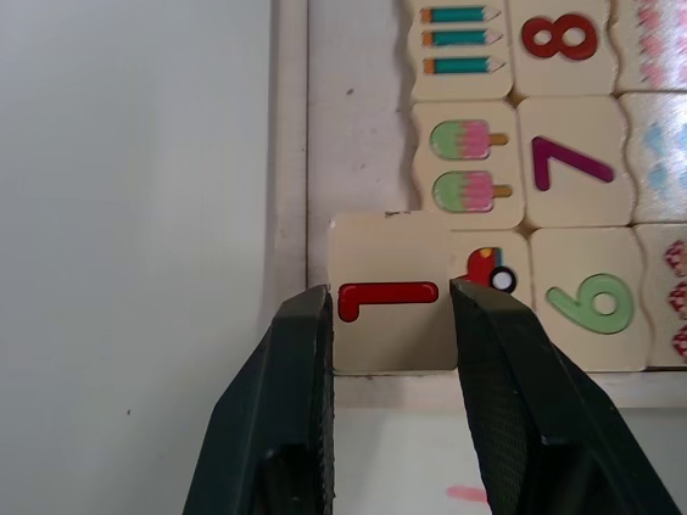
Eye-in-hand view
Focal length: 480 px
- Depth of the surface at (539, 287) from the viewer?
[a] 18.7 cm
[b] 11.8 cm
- [b] 11.8 cm
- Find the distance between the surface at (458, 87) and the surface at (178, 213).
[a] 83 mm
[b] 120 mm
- [a] 83 mm
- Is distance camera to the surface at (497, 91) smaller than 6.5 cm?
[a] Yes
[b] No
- [b] No
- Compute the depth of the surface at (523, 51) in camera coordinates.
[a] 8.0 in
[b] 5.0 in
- [b] 5.0 in
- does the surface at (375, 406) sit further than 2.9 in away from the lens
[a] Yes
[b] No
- [a] Yes
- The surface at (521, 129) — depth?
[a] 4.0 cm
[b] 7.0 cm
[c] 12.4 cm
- [c] 12.4 cm
